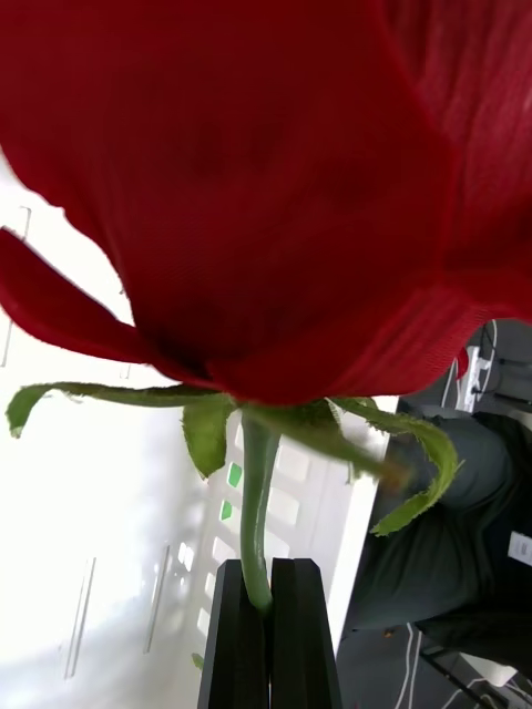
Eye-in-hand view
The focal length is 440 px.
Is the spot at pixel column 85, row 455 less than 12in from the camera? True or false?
true
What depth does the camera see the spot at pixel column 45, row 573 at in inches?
approx. 9.0in
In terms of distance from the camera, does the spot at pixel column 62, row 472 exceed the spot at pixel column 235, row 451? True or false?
false
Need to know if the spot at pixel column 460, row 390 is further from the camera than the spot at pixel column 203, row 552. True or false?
true
